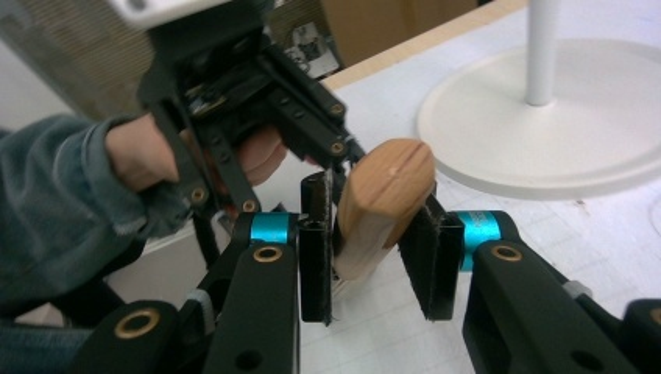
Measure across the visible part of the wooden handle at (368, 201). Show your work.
True size ~ 1.9 cm
Edge pixels: (345, 185), (406, 227)
Apparent size = sqrt((406 - 345)**2 + (227 - 185)**2) = 74 px
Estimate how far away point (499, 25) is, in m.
0.44
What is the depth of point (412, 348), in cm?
19.8
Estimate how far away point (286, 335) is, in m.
0.05
